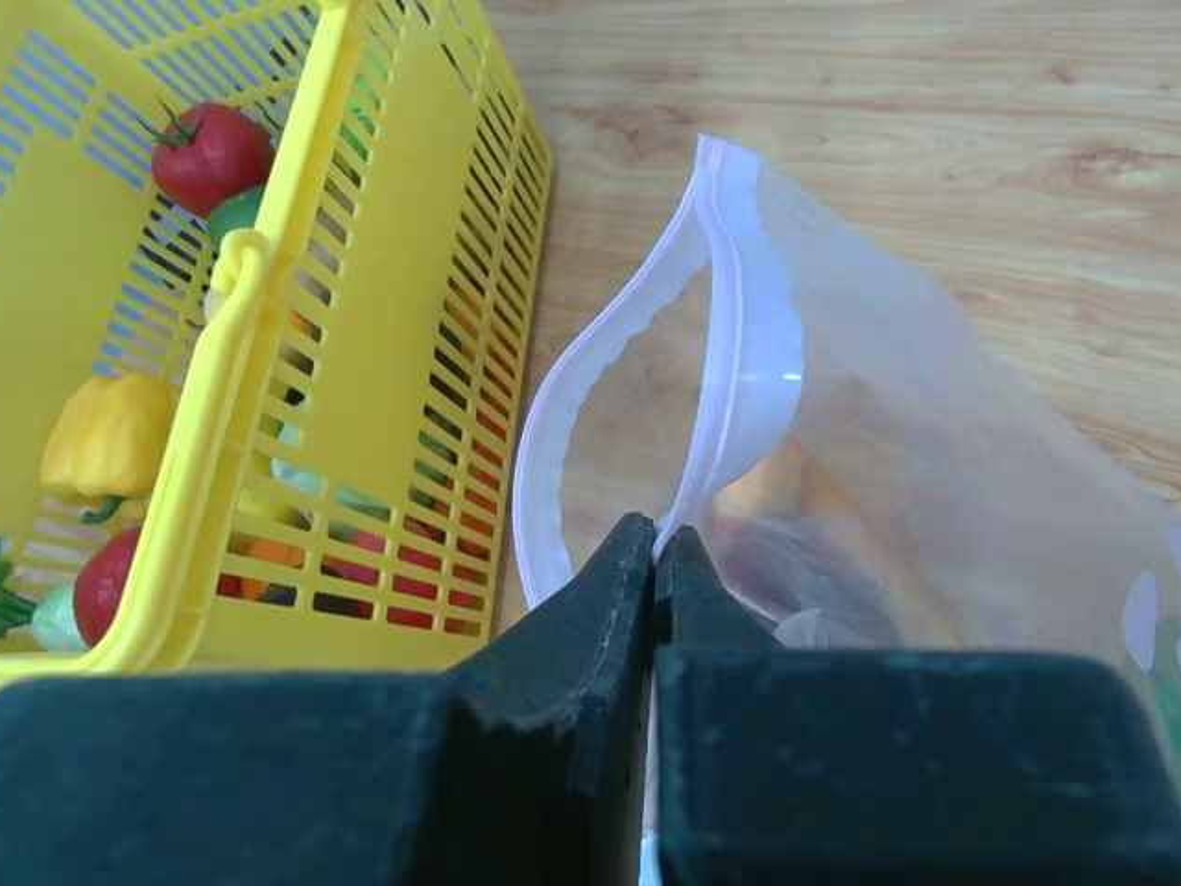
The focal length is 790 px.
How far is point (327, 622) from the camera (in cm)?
32.1
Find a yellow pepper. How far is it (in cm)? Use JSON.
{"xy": [102, 456], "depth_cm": 45.2}
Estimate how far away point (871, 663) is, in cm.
3.4
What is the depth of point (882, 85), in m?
0.526
